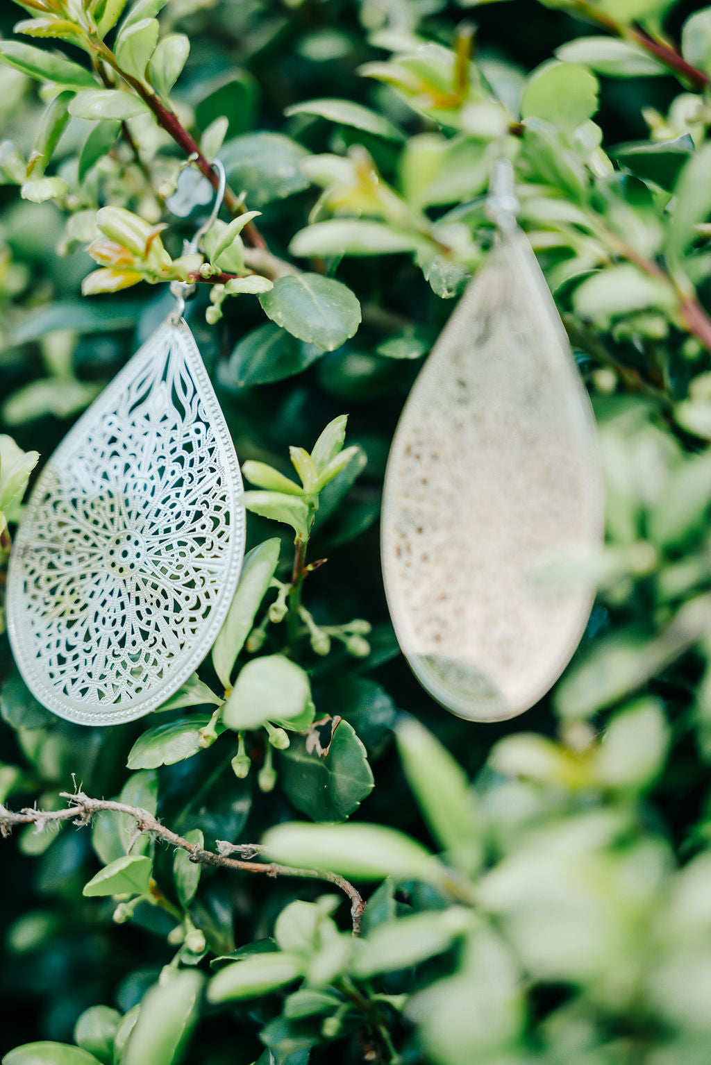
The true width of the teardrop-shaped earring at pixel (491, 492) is 3 centimeters.
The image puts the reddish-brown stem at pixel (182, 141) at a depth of 14 centimeters.
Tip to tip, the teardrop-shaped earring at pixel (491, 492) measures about 7 centimeters.
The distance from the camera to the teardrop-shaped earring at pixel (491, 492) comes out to 12 centimeters.
